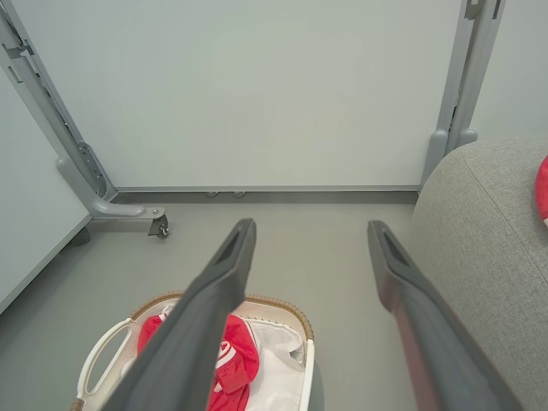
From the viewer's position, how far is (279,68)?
0.666 m

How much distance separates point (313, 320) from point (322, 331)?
3.2 centimetres

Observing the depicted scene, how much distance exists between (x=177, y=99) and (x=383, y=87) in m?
0.514

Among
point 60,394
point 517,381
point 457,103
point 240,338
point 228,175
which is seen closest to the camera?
point 517,381

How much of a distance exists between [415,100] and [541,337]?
585 mm

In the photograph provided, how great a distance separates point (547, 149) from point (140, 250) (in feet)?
3.044

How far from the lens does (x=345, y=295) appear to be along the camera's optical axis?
2.001ft

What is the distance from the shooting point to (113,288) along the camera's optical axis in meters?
0.744

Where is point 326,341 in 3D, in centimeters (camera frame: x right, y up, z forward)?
(10.5, -27.2, 53.3)

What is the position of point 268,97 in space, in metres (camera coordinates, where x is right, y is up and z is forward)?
(-0.011, 0.265, 0.710)

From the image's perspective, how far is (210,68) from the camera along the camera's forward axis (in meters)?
0.699

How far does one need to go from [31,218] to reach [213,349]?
2.794 ft

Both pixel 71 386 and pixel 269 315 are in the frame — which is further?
pixel 71 386

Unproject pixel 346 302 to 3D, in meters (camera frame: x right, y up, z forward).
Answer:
(0.162, -0.215, 0.595)

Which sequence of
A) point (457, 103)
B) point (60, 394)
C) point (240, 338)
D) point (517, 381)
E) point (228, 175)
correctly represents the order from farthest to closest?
point (228, 175), point (457, 103), point (60, 394), point (240, 338), point (517, 381)

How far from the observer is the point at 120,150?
901 millimetres

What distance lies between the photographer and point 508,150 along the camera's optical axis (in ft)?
1.122

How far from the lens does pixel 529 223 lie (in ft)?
0.813

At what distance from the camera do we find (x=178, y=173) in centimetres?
91.3

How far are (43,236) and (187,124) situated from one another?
1.507ft

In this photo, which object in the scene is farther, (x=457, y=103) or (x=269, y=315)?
(x=457, y=103)

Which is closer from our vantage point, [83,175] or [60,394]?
[60,394]

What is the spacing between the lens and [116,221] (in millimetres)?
988
